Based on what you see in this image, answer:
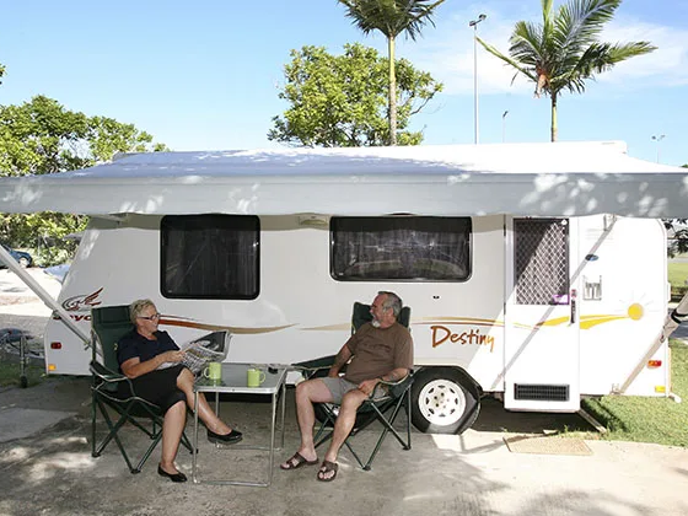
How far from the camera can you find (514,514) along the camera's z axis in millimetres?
3615

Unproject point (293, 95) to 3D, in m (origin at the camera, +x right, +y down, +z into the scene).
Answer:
(-1.43, -4.59, 18.52)

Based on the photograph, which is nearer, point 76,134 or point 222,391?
point 222,391

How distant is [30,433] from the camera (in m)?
4.95

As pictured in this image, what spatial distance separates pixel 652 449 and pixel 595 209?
7.00ft

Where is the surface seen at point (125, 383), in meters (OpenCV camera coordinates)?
(-1.39, 0.80, 4.21)

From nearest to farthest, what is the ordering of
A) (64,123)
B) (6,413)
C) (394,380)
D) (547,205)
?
(547,205), (394,380), (6,413), (64,123)

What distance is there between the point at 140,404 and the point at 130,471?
16.3 inches

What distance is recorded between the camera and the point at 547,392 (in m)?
5.00

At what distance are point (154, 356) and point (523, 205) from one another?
2531 millimetres

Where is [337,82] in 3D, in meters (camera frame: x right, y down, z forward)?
(-0.18, -4.72, 17.68)

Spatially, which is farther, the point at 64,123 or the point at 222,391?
the point at 64,123

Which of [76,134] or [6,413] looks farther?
[76,134]

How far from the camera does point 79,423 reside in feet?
17.1

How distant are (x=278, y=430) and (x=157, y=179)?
2.29 metres

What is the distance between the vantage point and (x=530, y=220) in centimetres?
502

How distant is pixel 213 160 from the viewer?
227 inches

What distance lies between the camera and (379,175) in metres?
3.87

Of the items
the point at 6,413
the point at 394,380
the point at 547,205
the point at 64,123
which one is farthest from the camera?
the point at 64,123

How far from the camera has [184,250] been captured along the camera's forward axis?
5.38 m

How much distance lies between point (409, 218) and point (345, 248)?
0.56 metres

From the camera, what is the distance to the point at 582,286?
4976 mm

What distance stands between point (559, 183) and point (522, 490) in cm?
185
